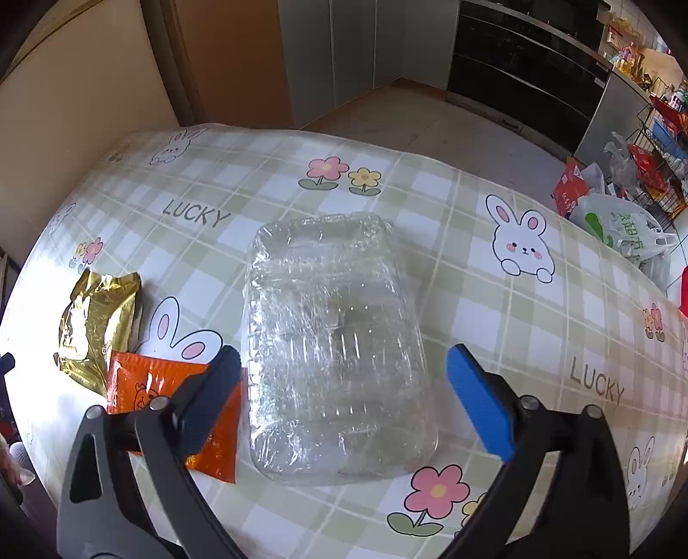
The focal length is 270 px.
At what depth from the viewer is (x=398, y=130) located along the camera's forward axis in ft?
3.700

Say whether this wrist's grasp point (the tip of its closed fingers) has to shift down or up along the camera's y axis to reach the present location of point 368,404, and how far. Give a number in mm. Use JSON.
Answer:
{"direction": "down", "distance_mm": 27}

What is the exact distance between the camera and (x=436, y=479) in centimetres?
11.6

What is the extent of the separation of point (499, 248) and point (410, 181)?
10.4cm

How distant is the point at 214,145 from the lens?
28.8 centimetres

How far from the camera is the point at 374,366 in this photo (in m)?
0.130

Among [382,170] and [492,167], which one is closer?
[382,170]

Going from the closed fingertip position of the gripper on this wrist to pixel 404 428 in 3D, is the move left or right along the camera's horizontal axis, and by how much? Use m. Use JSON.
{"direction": "right", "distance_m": 0.029}

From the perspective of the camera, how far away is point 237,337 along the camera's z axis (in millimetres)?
165

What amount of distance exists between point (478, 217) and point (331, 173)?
0.474ft

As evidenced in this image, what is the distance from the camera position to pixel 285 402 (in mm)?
117

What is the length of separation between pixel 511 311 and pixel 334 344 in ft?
0.443

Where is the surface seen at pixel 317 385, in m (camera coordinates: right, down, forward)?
(-0.013, 0.054, 0.123)

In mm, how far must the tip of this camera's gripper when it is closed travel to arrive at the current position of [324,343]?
13

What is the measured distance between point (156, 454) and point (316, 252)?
0.140 m

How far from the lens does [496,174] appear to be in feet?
3.275

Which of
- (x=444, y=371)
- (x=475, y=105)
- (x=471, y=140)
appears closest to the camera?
(x=444, y=371)

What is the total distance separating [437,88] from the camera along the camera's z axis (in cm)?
132.3

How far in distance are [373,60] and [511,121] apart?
906 mm

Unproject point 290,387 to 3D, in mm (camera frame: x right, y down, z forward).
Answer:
(-27, 55, 121)

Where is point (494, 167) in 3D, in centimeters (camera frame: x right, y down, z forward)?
(69.9, -50.5, 102.1)

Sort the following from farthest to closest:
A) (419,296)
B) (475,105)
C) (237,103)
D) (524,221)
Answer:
(475,105), (237,103), (524,221), (419,296)

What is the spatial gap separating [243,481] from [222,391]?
8.6 centimetres

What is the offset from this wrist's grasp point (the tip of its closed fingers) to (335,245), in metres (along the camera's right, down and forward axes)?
(-0.007, -0.056, 0.039)

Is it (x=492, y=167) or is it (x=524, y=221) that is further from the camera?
(x=492, y=167)

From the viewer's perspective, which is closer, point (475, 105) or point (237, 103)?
point (237, 103)

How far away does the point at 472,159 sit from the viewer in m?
1.041
